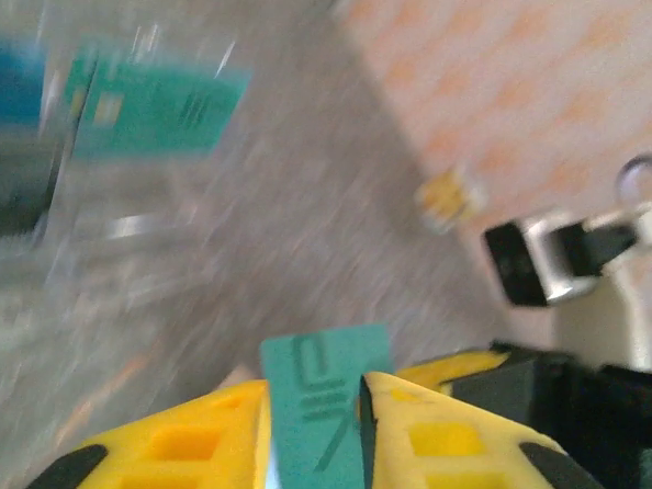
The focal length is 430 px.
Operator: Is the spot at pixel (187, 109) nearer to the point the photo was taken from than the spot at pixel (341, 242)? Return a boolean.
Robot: true
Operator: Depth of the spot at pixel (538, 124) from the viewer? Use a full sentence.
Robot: The distance from the camera to the spot at pixel (538, 124) comes out to 617 mm.
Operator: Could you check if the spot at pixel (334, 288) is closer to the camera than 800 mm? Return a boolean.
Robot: true
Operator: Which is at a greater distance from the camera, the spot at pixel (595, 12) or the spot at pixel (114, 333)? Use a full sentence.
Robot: Depth comparison of the spot at pixel (595, 12) and the spot at pixel (114, 333): the farther is the spot at pixel (595, 12).
